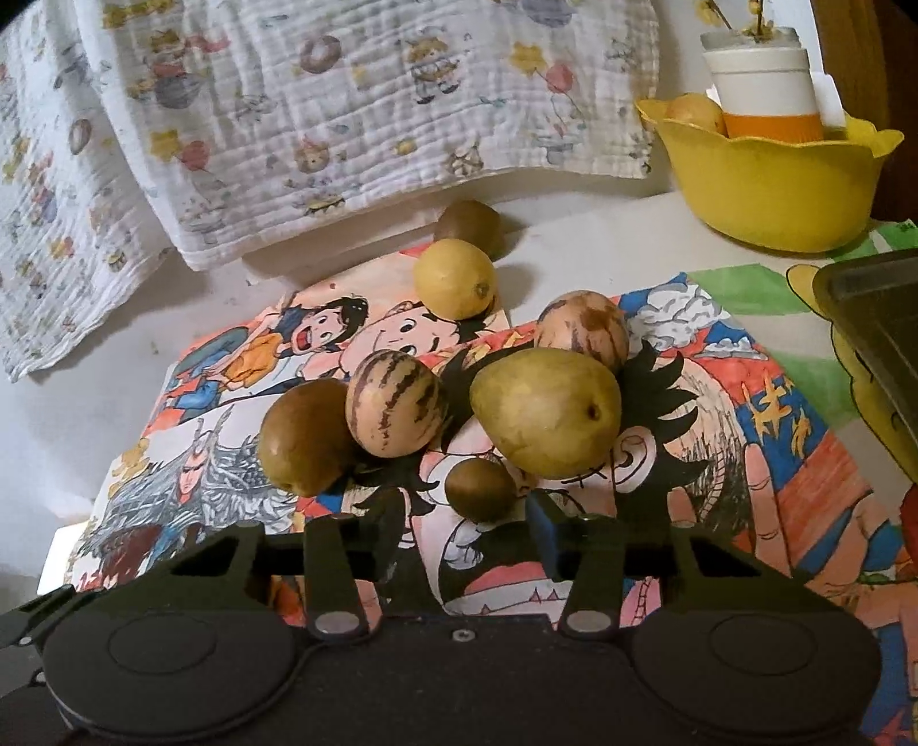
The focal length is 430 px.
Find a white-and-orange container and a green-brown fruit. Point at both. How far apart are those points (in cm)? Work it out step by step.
White-and-orange container: pixel (766, 102), depth ≈ 17.3 cm
Green-brown fruit: pixel (549, 407), depth ≈ 15.3 cm
Offset in the image plane ≈ 25.4 cm
Depth offset = 17.3 − 15.3 = 2.0 cm
Distance = √(offset in the image plane² + depth offset²) = √(25.4² + 2.0²) = 25.5 cm
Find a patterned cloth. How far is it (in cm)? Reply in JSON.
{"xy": [215, 130], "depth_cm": 25.6}
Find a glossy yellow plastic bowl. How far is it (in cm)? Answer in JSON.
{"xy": [801, 198], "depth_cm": 18.0}
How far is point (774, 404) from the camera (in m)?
0.154
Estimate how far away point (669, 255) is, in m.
0.277
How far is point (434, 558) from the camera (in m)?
0.172
